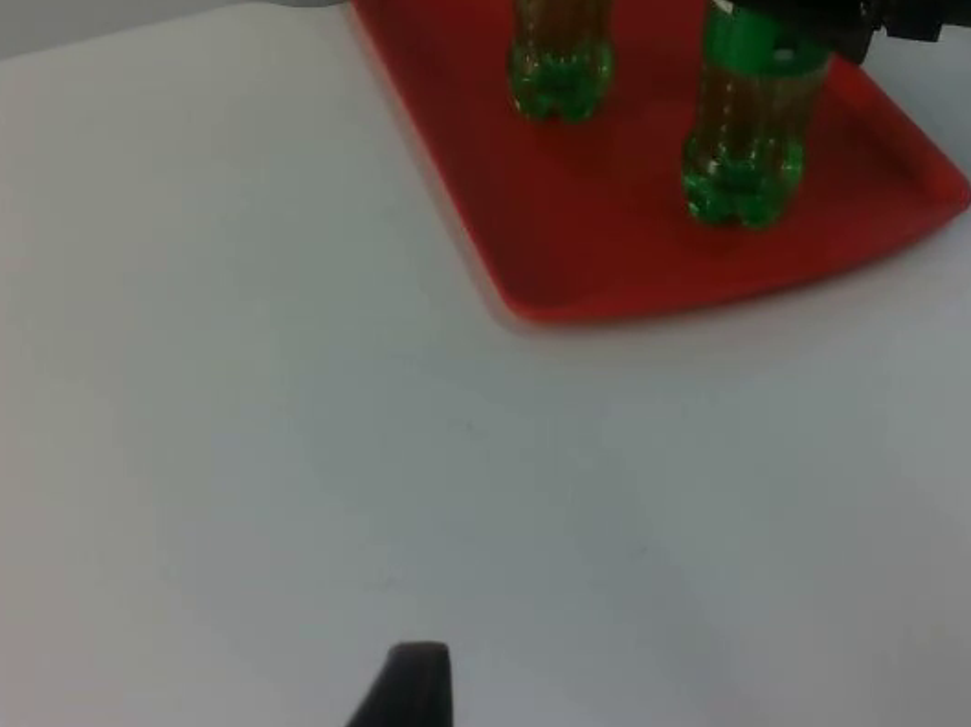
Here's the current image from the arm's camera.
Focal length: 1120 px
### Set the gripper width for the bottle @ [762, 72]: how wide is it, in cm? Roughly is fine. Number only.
5

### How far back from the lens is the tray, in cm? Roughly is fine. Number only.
58

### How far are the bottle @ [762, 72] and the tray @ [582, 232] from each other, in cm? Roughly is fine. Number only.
12

